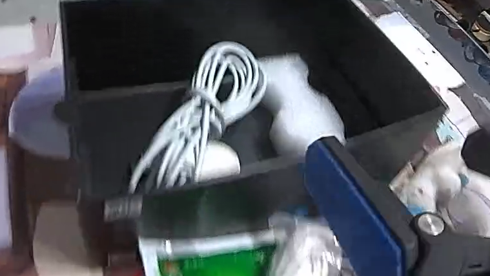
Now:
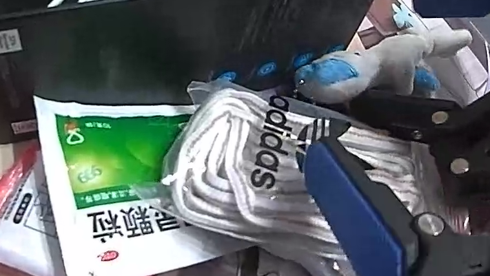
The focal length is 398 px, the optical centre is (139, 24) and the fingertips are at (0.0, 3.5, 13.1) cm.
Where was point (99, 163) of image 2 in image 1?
out of view
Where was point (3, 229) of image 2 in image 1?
out of view
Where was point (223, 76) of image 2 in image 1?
[298, 211]
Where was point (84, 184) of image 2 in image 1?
out of view
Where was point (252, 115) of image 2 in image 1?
[330, 256]
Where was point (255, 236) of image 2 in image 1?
out of view
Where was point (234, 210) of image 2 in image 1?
out of view
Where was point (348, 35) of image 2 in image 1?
[403, 163]
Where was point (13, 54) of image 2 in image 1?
[130, 217]
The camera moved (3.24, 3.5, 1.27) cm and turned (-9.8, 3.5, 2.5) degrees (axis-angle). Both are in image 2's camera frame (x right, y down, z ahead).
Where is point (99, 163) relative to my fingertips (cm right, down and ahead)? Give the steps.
Match in image 1: out of view, so can't triangulate
Depth ≈ 13.1 cm
Right of the camera ≈ -1.4 cm
Down from the camera ≈ 4.8 cm
Offset = (right, down, depth) − fingertips = (-1.4, 4.8, 13.1) − (0.0, 3.5, 13.1) = (-1.4, 1.3, 0.0) cm
Between the fingers? maybe
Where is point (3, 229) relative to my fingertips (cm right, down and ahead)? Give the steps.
Match in image 1: out of view, so can't triangulate
Depth ≈ 11.4 cm
Right of the camera ≈ -4.5 cm
Down from the camera ≈ 6.8 cm
Offset = (right, down, depth) − fingertips = (-4.5, 6.8, 11.4) − (0.0, 3.5, 13.1) = (-4.5, 3.3, -1.7) cm
Between the fingers? no
